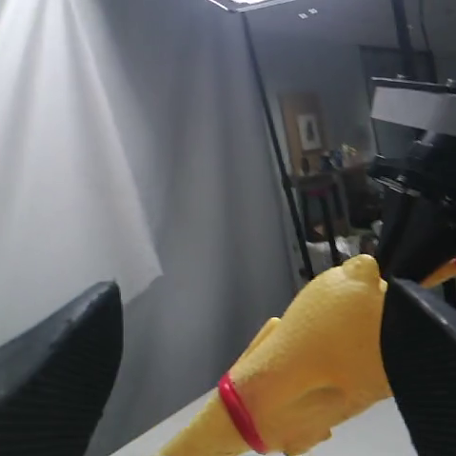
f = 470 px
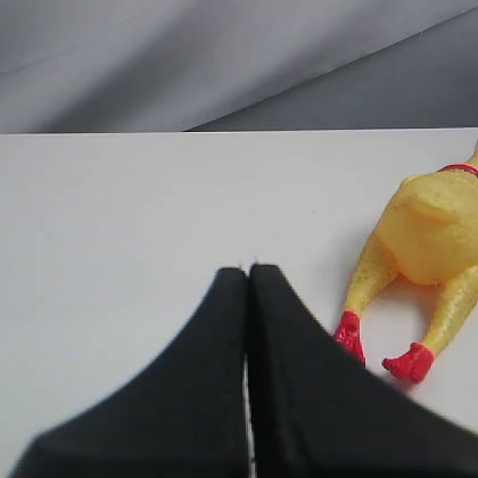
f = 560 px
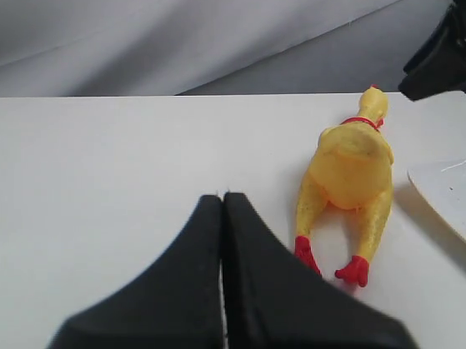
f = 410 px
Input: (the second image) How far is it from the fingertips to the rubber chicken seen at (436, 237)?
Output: 26.8 cm
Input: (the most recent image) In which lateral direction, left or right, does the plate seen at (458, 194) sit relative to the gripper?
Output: Right
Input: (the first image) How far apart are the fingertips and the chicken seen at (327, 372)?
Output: 15.8 cm
